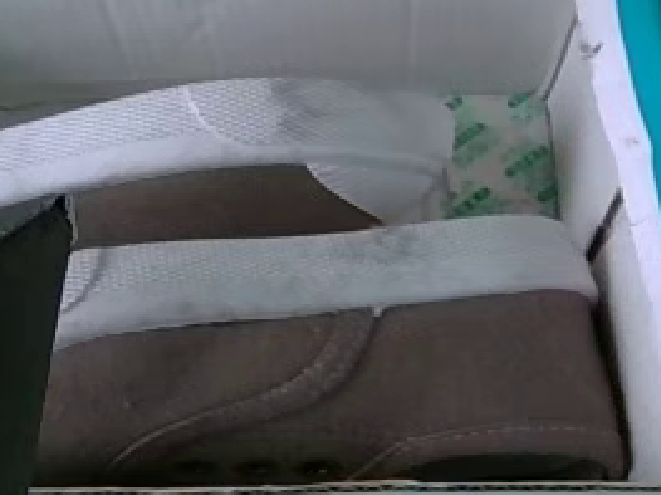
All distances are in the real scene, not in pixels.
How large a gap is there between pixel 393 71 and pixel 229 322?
0.09 meters

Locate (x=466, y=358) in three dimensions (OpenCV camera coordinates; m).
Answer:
(0.028, 0.023, 0.207)

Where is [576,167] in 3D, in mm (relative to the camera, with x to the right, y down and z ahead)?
(61, -20, 248)

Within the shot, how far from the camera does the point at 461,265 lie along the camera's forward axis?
21.4 cm

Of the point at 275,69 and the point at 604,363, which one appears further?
the point at 275,69

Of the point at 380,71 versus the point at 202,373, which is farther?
the point at 380,71

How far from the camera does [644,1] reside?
20.1 centimetres

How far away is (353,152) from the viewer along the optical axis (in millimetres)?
230

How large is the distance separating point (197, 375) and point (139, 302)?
0.064 ft

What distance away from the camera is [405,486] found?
0.15 metres

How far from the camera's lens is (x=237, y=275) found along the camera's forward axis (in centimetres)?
21.1

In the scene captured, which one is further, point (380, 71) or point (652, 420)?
point (380, 71)

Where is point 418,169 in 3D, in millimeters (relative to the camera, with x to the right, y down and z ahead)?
(21, -19, 241)

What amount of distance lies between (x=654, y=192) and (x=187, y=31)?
12.7cm

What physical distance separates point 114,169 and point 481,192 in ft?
0.32

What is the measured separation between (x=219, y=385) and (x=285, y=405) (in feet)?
0.05

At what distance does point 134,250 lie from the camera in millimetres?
214

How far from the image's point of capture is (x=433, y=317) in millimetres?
211

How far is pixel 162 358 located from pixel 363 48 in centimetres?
10.0

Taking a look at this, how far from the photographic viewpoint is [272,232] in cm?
22.5

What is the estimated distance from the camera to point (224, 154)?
0.735ft
